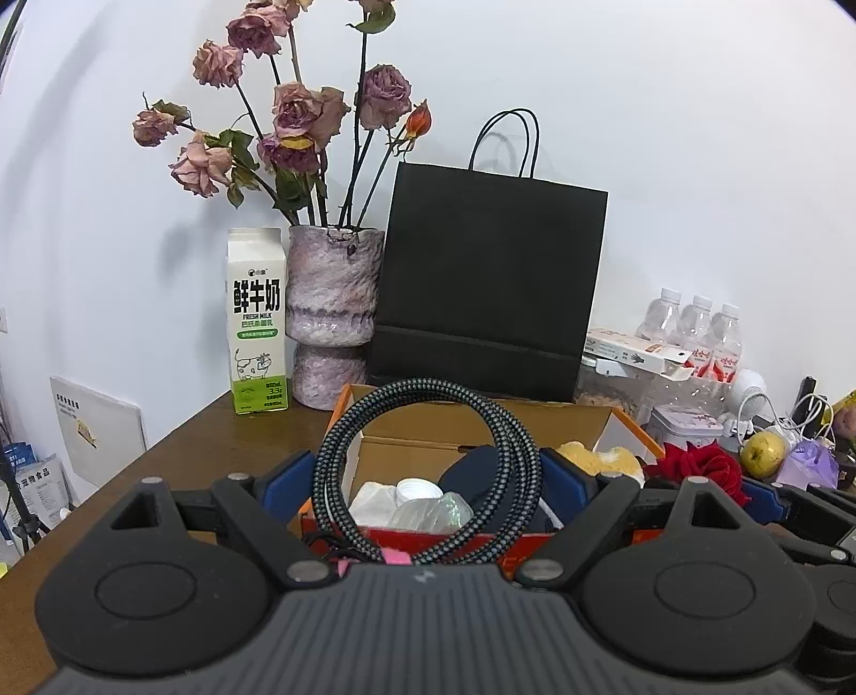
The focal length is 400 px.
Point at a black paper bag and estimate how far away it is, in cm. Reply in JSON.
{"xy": [488, 273], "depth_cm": 44.8}
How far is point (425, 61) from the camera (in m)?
0.473
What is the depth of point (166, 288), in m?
0.625
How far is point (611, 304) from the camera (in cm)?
54.4
